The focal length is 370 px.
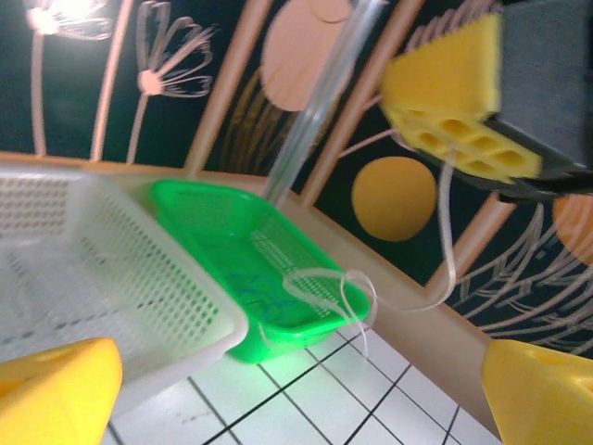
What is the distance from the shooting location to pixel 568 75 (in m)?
0.12

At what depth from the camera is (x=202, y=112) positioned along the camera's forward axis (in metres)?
0.63

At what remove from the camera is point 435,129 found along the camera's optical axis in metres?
0.13

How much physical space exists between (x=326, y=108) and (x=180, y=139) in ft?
1.15

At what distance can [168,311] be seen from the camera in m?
0.44

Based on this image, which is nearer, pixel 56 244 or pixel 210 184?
pixel 56 244

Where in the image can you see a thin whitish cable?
(321, 271)

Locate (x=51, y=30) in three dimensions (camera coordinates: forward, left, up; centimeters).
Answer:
(41.5, 27.9, 22.2)

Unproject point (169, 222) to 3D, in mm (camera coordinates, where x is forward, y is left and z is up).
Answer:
(539, 185, 4)

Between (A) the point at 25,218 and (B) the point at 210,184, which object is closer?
(A) the point at 25,218

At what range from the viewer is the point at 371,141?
2.556ft

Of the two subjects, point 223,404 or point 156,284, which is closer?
point 223,404

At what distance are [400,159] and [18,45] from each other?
2.063ft

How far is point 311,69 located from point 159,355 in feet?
2.04

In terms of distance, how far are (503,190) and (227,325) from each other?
315 mm

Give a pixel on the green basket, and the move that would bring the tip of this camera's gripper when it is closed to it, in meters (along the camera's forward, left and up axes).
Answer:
(219, 227), offset (0.653, 0.155, 0.028)

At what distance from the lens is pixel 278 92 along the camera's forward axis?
2.426ft

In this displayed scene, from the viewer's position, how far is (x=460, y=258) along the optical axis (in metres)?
0.69

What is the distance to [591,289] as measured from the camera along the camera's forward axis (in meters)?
0.58
